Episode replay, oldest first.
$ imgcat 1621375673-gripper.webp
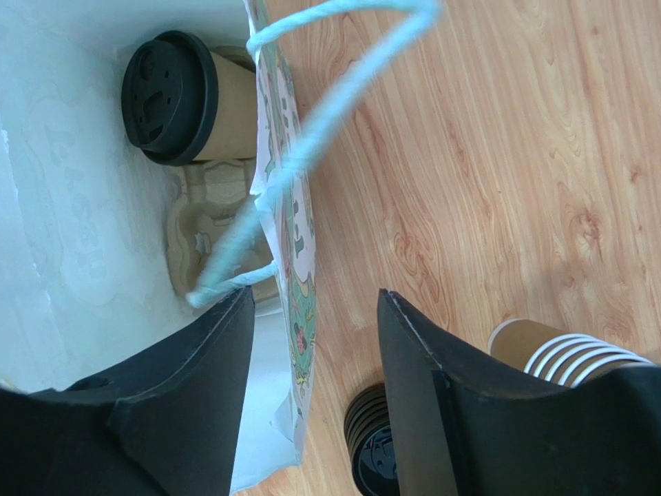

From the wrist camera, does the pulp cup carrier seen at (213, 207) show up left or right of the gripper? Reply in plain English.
Aligning the TCP with the pulp cup carrier seen at (213, 207) requires a shift to the left.

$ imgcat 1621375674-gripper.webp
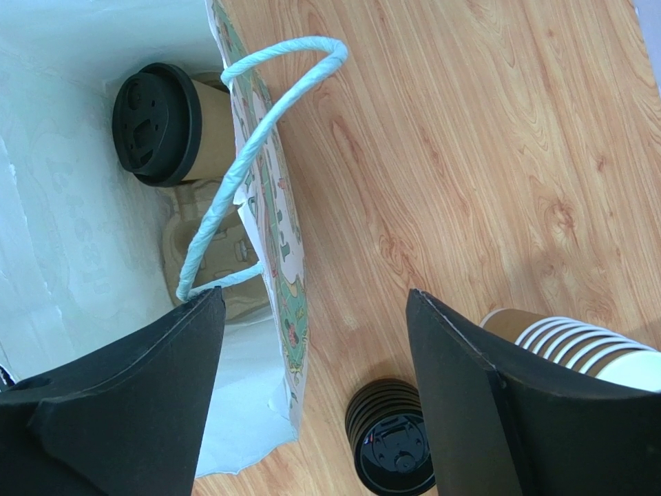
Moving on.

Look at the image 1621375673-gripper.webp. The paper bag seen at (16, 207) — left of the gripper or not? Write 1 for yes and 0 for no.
1

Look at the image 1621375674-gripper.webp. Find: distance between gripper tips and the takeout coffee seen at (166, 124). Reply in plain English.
The gap from the gripper tips to the takeout coffee seen at (166, 124) is around 21.0 centimeters.

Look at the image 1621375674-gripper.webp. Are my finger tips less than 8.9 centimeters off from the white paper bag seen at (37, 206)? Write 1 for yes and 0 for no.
0

